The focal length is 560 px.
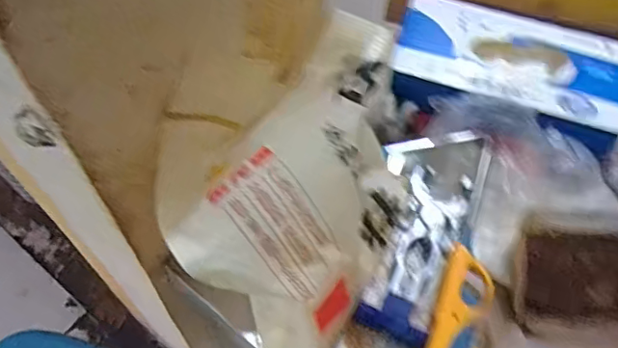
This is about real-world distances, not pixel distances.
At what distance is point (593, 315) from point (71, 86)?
0.482m

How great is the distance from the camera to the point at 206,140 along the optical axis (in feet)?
1.386

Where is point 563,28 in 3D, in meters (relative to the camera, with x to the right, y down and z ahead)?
(0.274, -0.156, 0.616)

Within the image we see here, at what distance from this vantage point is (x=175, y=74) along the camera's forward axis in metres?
0.372

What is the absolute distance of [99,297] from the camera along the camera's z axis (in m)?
1.266

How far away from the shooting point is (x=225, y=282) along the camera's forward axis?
15.56 inches

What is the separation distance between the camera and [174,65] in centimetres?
36.8

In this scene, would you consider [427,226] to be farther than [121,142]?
Yes

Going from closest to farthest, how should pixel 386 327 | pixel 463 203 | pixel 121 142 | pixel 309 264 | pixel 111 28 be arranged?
pixel 111 28, pixel 121 142, pixel 309 264, pixel 386 327, pixel 463 203

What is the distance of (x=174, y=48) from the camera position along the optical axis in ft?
1.186

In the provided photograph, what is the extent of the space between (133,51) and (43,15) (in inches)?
3.01

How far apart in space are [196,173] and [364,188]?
15.7 centimetres

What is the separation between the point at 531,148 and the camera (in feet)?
1.812

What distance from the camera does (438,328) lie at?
491 millimetres

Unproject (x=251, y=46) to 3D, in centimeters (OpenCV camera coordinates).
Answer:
(-4.3, -9.4, 41.8)

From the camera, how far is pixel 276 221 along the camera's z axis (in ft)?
1.289

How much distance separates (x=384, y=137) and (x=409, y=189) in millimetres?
61

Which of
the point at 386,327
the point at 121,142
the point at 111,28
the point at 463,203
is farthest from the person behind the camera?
the point at 463,203

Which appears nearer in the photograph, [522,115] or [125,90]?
[125,90]

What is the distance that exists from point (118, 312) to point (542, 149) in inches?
40.88

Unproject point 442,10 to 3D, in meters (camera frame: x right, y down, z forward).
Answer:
(0.145, -0.178, 0.622)

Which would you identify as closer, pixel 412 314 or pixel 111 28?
pixel 111 28

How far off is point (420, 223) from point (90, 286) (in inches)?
37.63
